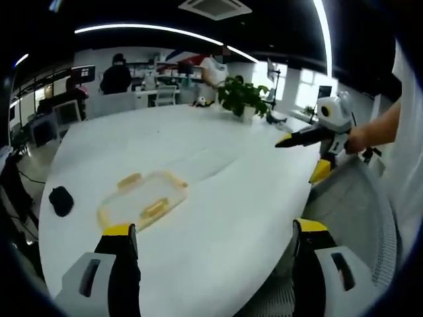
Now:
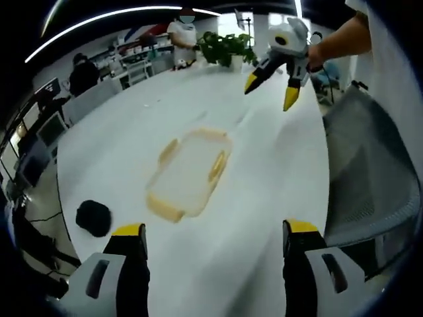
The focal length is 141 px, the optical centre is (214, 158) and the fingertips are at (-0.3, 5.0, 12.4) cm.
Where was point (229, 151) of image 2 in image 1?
[178, 201]
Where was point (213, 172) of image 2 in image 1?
[147, 213]
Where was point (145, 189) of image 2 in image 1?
[100, 203]
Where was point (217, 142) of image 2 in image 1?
[174, 189]
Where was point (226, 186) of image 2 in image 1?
[157, 229]
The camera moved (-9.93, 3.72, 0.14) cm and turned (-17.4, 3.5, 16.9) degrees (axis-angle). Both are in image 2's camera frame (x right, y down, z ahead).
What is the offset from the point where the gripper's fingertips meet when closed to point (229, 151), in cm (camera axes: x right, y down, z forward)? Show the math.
Match in image 1: (178, 201)
Lens distortion: small
Corrected for the turn = (178, 201) rotated by (17.4, -3.5, -16.9) degrees = (178, 167)
Shift in x = 178 − 229 = -51 px
Pixels from centre = 178 − 214 = -36 px
Depth = (focal length × move right − pixels from centre × move ahead) / shift = (141 × (-9.93) − (-36) × 0.14) / (-51) = (-1400.13 − (-5.04)) / (-51) = -1395.09 / (-51) = 27.4 cm
Right of the camera ≈ 2.7 cm
Down from the camera ≈ -1.4 cm
Offset = (right, down, depth) − fingertips = (2.7, -1.4, 27.4) − (-0.3, 5.0, 12.4) = (3.0, -6.4, 15.0) cm
Between the fingers? no
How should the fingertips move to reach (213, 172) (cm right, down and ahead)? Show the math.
Match in image 1: (147, 213)
Lens distortion: too large to triangulate
Depth by eye ≈ 21.5 cm
Right of the camera = (x − centre x) × depth / focal length = (213 − 214) × 21.5 / 141 = -0.2 cm
Down from the camera = (y − centre y) × depth / focal length = (172 − 158) × 21.5 / 141 = 2.1 cm
Offset = (right, down, depth) − fingertips = (-0.2, 2.1, 21.5) − (-0.3, 5.0, 12.4) = (0.1, -2.9, 9.1) cm
Between the fingers? no
